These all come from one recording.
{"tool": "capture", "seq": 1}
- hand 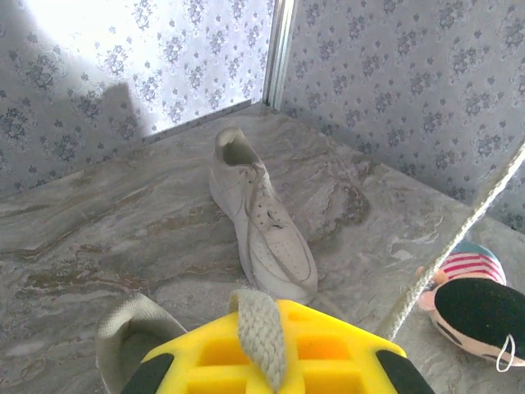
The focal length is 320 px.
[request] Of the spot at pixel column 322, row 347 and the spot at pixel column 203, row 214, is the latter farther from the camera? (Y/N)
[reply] Y
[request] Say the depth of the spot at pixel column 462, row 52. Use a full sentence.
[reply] The camera sees the spot at pixel column 462, row 52 at a depth of 600 millimetres.
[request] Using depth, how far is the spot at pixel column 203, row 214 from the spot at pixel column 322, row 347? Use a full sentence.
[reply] Measured point to point, the spot at pixel column 203, row 214 and the spot at pixel column 322, row 347 are 461 millimetres apart.
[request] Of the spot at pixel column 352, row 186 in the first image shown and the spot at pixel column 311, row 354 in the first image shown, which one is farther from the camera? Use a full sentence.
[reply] For the spot at pixel column 311, row 354 in the first image shown versus the spot at pixel column 352, row 186 in the first image shown, the deeper object is the spot at pixel column 352, row 186 in the first image shown.
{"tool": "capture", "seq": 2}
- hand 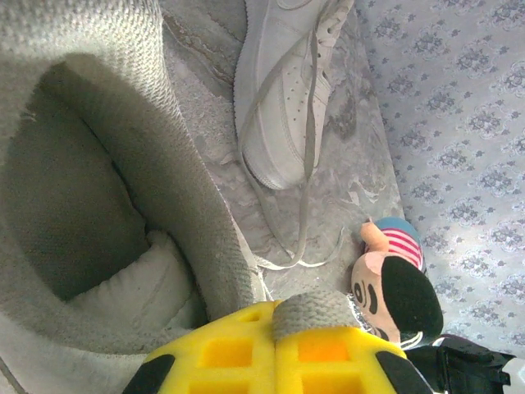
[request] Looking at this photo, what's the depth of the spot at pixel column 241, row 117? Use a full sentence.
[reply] The depth of the spot at pixel column 241, row 117 is 265 millimetres.
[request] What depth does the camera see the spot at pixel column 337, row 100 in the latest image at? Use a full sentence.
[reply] By my estimate, the spot at pixel column 337, row 100 in the latest image is 460 millimetres from the camera.
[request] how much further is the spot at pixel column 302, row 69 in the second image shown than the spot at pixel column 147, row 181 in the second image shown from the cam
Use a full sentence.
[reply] Measured from the camera, the spot at pixel column 302, row 69 in the second image shown sits behind the spot at pixel column 147, row 181 in the second image shown by 134 millimetres.
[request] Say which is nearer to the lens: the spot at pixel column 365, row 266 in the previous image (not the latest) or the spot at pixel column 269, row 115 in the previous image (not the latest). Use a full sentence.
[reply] The spot at pixel column 365, row 266 in the previous image (not the latest) and the spot at pixel column 269, row 115 in the previous image (not the latest) differ in depth, and the closer of them is the spot at pixel column 365, row 266 in the previous image (not the latest).
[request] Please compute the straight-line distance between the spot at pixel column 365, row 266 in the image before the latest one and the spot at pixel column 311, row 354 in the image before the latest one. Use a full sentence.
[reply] In the real scene, the spot at pixel column 365, row 266 in the image before the latest one and the spot at pixel column 311, row 354 in the image before the latest one are separated by 439 millimetres, point to point.
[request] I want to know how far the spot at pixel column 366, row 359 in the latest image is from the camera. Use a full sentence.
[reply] The image puts the spot at pixel column 366, row 359 in the latest image at a depth of 60 millimetres.
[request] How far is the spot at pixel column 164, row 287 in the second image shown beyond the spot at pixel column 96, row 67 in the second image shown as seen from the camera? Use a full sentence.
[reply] Relative to the camera, the spot at pixel column 164, row 287 in the second image shown is deeper than the spot at pixel column 96, row 67 in the second image shown by 32 millimetres.
